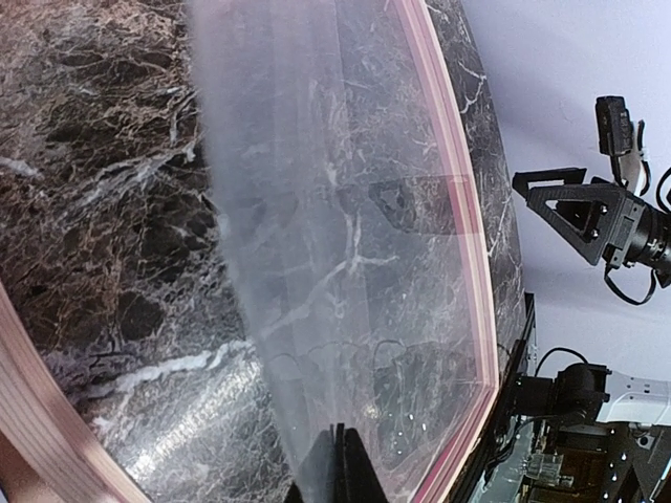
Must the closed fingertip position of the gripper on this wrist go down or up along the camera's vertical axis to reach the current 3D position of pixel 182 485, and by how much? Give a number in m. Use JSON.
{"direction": "down", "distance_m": 0.037}

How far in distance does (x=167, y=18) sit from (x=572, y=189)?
0.288m

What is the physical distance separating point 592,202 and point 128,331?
12.50 inches

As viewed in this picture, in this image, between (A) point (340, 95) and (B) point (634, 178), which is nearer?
(A) point (340, 95)

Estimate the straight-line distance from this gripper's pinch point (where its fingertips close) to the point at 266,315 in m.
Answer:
0.069

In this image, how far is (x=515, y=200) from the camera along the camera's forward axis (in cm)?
54.5

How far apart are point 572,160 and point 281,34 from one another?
1.676 ft

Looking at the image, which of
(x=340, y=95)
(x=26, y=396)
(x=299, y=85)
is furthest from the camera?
(x=340, y=95)

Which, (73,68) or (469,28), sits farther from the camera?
(469,28)

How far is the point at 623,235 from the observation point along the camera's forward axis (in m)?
0.223

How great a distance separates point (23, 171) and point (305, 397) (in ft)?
0.491

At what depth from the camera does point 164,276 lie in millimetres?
115

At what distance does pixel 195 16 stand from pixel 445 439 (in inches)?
14.01

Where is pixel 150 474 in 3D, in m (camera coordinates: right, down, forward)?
(-0.065, 0.081, 0.104)

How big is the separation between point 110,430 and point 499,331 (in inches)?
17.36

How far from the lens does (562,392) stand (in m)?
0.400

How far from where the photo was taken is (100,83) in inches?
3.72

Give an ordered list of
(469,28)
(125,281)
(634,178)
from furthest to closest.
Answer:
(469,28), (634,178), (125,281)

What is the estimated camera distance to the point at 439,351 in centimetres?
27.4

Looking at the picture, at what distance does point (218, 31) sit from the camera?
129mm

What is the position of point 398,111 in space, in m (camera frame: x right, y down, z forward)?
(0.051, -0.099, 0.235)

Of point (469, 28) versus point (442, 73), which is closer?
point (442, 73)

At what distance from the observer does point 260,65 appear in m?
0.147

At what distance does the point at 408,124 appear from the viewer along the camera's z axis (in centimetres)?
24.4

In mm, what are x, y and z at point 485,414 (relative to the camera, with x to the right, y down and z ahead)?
(175, 178, 342)

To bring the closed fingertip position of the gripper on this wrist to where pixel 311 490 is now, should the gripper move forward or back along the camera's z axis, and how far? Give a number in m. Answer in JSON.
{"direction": "back", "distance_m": 0.031}

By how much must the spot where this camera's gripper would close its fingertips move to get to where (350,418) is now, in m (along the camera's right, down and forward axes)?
(0.011, 0.039, 0.095)
